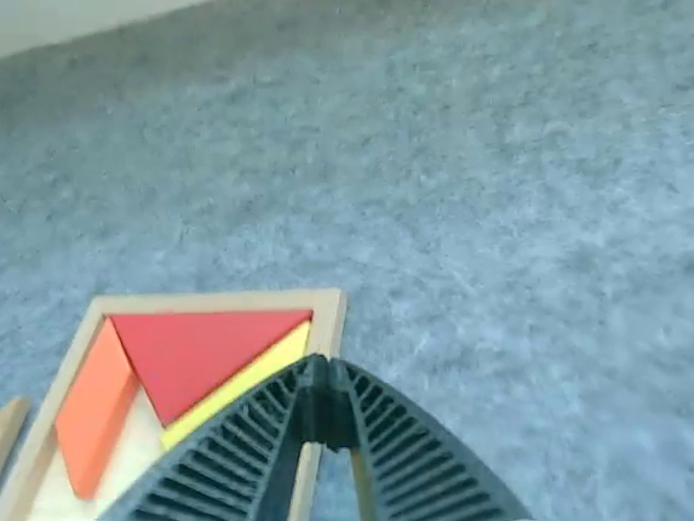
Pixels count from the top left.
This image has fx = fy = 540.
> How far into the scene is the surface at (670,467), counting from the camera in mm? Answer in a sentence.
In this image, the depth of the surface at (670,467) is roughly 148 millimeters.
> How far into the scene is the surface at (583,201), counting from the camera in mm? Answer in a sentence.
In this image, the depth of the surface at (583,201) is roughly 207 millimeters.
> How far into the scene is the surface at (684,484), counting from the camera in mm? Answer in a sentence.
In this image, the depth of the surface at (684,484) is roughly 145 millimeters.
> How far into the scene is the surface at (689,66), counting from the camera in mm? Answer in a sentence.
In this image, the depth of the surface at (689,66) is roughly 229 millimeters.
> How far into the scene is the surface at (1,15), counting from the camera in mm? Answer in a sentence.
In this image, the depth of the surface at (1,15) is roughly 435 millimeters.
